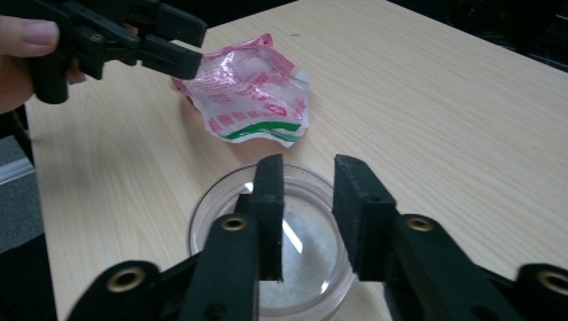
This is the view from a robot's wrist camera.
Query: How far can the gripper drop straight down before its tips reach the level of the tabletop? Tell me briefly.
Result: I'd estimate 134 millimetres.
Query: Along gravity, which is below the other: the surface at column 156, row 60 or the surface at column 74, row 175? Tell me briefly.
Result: The surface at column 74, row 175 is lower.
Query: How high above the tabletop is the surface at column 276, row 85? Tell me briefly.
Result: Its height is 36 millimetres.
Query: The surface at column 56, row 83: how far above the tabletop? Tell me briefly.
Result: It's 88 millimetres up.
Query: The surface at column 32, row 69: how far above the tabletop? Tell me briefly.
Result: Its height is 101 millimetres.
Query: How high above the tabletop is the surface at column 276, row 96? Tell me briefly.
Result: Its height is 32 millimetres.
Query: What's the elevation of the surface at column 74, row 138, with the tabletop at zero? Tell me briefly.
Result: It's 0 millimetres up.
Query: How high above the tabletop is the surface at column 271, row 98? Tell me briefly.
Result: Its height is 32 millimetres.
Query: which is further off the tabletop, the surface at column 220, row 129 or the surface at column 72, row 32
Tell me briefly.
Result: It's the surface at column 72, row 32.
